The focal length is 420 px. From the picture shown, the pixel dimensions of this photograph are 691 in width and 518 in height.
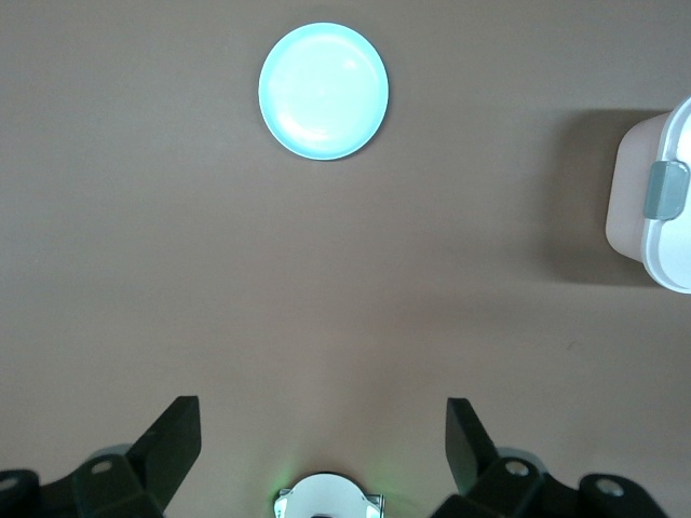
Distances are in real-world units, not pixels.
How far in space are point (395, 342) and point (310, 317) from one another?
14.4cm

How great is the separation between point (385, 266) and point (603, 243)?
0.333m

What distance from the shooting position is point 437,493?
2.414ft

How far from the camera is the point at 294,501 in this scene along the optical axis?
716 millimetres

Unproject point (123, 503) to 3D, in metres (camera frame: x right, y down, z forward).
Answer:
(-0.047, 0.050, 0.086)

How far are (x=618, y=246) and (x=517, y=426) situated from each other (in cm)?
33.5

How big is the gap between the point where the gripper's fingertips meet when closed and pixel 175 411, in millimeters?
56

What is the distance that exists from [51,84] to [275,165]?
36.0 centimetres

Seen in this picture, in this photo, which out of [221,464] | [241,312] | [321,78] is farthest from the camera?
[221,464]

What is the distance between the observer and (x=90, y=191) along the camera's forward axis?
2.151 feet

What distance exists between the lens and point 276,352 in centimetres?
69.5

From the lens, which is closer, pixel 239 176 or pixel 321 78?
pixel 321 78

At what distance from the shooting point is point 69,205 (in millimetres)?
662

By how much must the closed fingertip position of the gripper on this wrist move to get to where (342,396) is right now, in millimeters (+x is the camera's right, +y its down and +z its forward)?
(0, 162, 542)

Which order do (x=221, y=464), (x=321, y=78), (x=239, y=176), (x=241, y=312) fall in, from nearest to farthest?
(x=321, y=78)
(x=239, y=176)
(x=241, y=312)
(x=221, y=464)

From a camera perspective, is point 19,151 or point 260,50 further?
point 19,151

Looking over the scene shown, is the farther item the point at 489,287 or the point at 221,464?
the point at 221,464

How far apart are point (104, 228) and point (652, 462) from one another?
3.249ft

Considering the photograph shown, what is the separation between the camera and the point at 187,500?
0.764 m

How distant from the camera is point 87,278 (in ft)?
2.249

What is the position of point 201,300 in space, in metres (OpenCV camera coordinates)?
(-0.241, 0.060, 0.683)

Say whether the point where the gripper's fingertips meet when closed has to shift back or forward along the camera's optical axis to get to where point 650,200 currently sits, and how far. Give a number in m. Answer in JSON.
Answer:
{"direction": "forward", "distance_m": 0.312}

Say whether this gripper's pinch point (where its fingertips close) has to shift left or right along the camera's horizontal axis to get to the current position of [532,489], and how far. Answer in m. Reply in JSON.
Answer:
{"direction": "right", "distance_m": 0.054}

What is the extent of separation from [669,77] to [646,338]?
390 mm

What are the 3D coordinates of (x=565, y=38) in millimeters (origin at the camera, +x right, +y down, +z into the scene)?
(303, -316, 580)

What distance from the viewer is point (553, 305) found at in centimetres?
65.8

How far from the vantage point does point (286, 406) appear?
715mm
